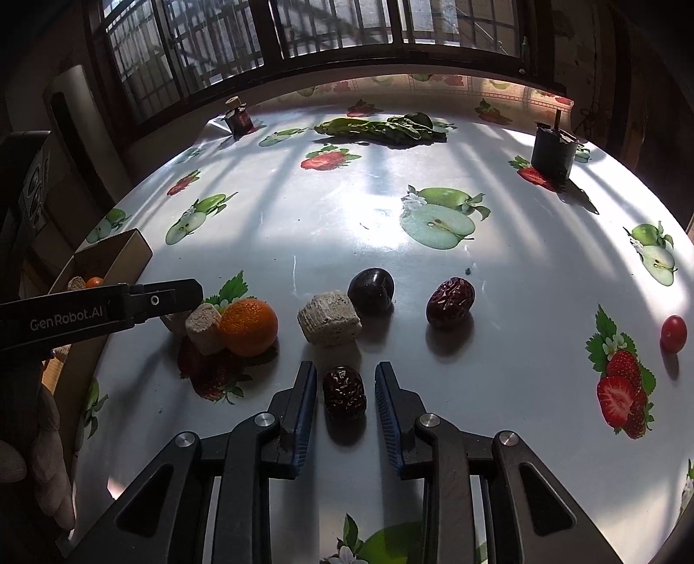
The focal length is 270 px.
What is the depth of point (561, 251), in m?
0.155
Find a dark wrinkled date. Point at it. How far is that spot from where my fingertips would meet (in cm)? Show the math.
Where the fingertips would meet: pixel (345, 372), depth ≈ 12.9 cm
Dark wrinkled date: pixel (344, 392), depth ≈ 11.1 cm
Ahead = object depth - fingertip depth = 11.1 - 12.9 = -1.8 cm
Right of the fingertips ≈ 0.0 cm
Down from the fingertips ≈ 0.4 cm
Straight-line distance = √(ahead² + right² + down²) = √((-1.8)² + 0.0² + 0.4²) = 1.8 cm
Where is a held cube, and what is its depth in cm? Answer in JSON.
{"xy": [203, 332], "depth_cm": 13.5}
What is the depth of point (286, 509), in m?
0.091
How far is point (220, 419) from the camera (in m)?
0.123
